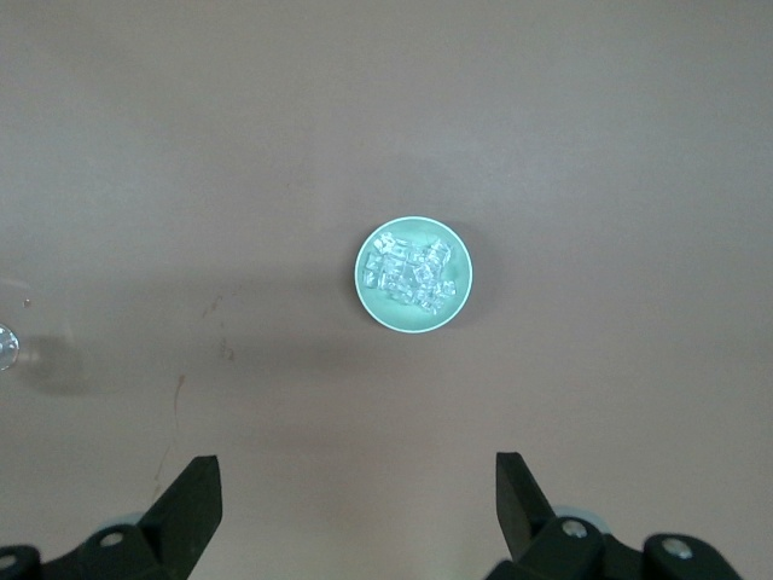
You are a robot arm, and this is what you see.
In the gripper's forward direction, the gap from the tips to the green bowl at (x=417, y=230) measures forty-one centimetres.
Aiming the tool tip at the green bowl without moving forward requires five centimetres right and nine centimetres up.
